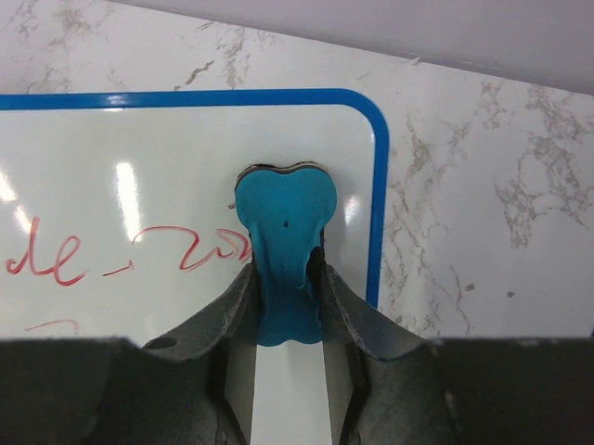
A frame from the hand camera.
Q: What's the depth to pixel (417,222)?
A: ~0.27 meters
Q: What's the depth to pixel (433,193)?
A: ~0.27 meters
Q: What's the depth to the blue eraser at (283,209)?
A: ~0.13 meters
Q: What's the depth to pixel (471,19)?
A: ~0.26 meters
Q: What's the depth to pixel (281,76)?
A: ~0.31 meters
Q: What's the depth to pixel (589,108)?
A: ~0.28 meters
